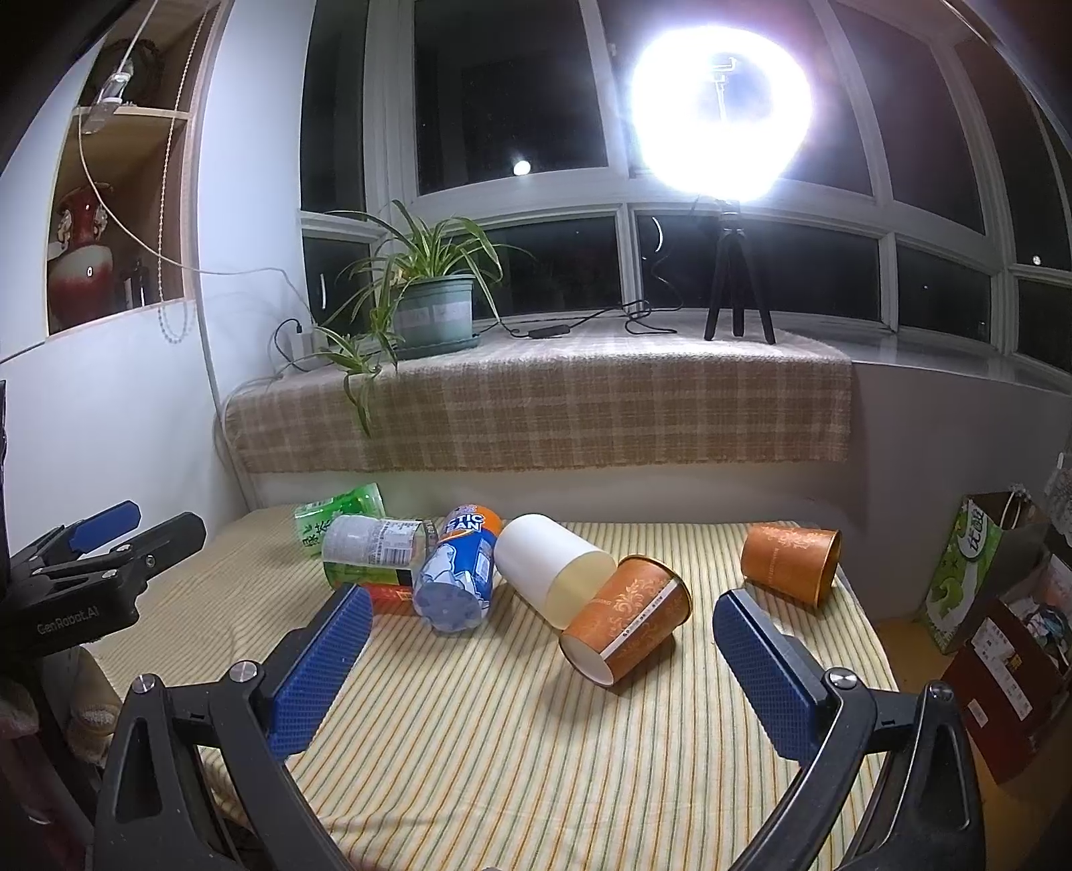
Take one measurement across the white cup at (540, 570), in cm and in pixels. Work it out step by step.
Real size: about 6.7 cm
Endpoints: (521, 594), (573, 533)
Size in the image = sqrt((573 - 521)^2 + (594 - 533)^2) = 80 px
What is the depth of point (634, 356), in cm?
42.9
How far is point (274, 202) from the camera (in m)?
0.601
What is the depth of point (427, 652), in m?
0.313
